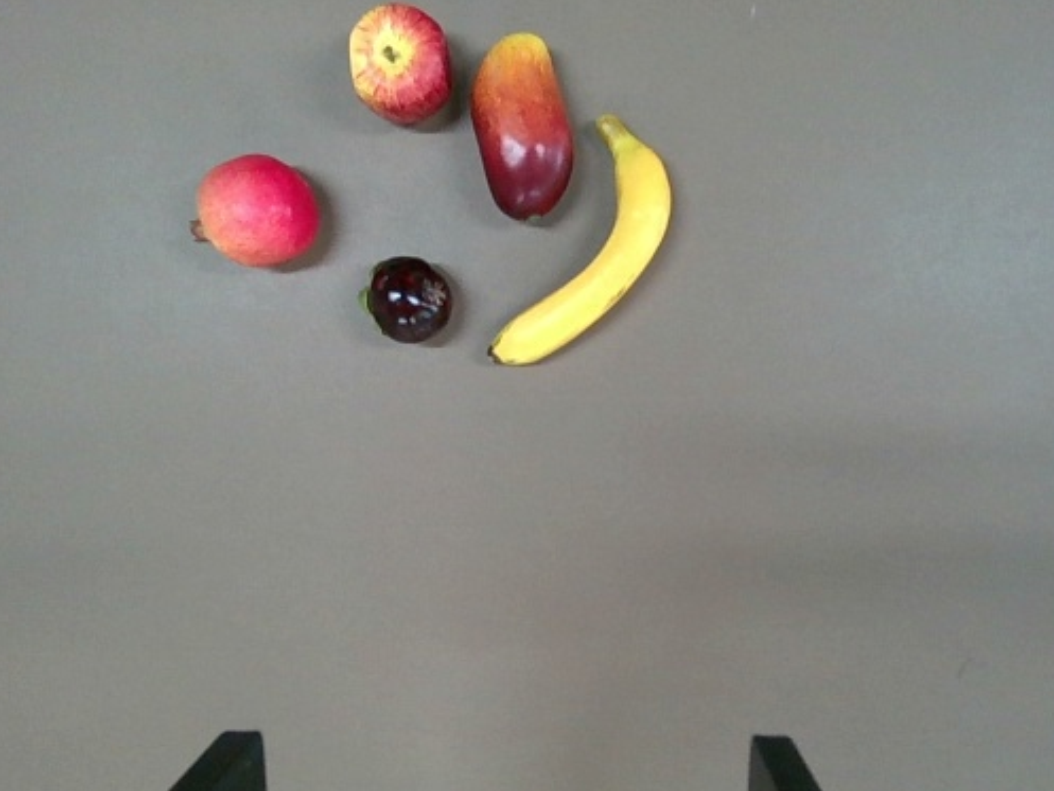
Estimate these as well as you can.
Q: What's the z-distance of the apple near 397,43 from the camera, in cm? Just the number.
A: 52.9
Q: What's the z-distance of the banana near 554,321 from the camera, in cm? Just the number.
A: 58.1
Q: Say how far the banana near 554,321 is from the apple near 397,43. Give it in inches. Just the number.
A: 8.1
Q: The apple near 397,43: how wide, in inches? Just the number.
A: 2.6
